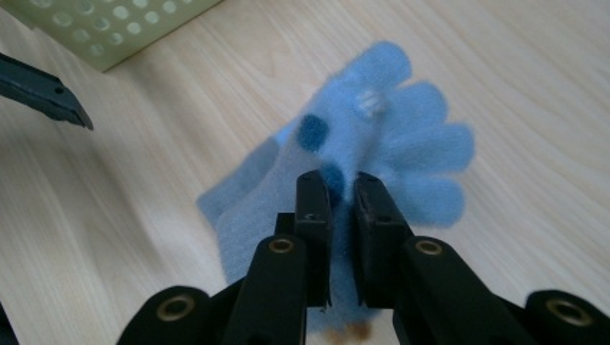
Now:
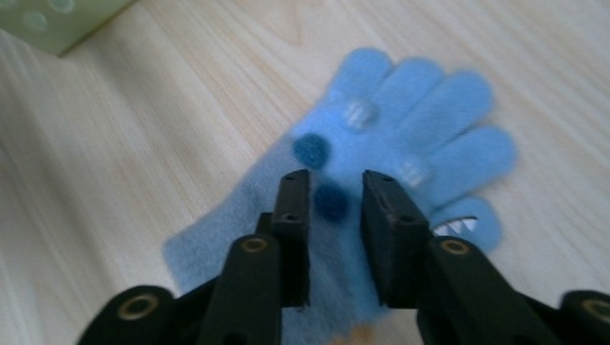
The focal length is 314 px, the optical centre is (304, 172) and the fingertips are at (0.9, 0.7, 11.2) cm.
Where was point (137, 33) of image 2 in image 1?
[162, 60]
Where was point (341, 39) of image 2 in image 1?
[300, 75]
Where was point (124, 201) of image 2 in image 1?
[152, 172]
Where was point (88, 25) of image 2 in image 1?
[128, 52]
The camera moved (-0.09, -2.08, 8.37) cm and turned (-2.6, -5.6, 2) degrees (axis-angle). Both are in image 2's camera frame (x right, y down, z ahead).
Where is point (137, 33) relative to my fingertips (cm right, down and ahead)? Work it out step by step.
Same point in image 1: (162, 60)
Lens distortion: small
Corrected for the turn = (162, 60) rotated by (2.6, 5.6, -2) degrees = (192, 53)
Shift in x = 192 − 137 = 55 px
Pixels from centre = 192 − 304 = -112 px
Depth = (focal length × move right − pixels from centre × move ahead) ÷ shift = (314 × (-0.09) − (-112) × 8.37) ÷ 55 = (-28.26 − (-937.44)) ÷ 55 = 909.18 ÷ 55 = 16.5 cm
Right of the camera ≈ -8.9 cm
Down from the camera ≈ -7.4 cm
Offset = (right, down, depth) − fingertips = (-8.9, -7.4, 16.5) − (0.9, 0.7, 11.2) = (-9.8, -8.1, 5.3) cm
Would closing now pinch that exact spot? no
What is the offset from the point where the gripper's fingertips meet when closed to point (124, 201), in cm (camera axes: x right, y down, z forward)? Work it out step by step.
Same point in image 1: (152, 172)
Lens distortion: small
Corrected for the turn = (152, 172) rotated by (2.6, 5.6, -2) degrees = (188, 163)
Shift in x = 188 − 124 = 64 px
Pixels from centre = 188 − 304 = -116 px
Depth = (focal length × move right − pixels from centre × move ahead) ÷ shift = (314 × (-0.09) − (-116) × 8.37) ÷ 64 = (-28.26 − (-970.92)) ÷ 64 = 942.66 ÷ 64 = 14.7 cm
Right of the camera = (x − centre x) × depth ÷ focal length = (124 − 304) × 14.7 ÷ 314 = -8.4 cm
Down from the camera = (y − centre y) × depth ÷ focal length = (201 − 172) × 14.7 ÷ 314 = 1.4 cm
Offset = (right, down, depth) − fingertips = (-8.4, 1.4, 14.7) − (0.9, 0.7, 11.2) = (-9.3, 0.7, 3.5) cm
Would closing now pinch that exact spot? no
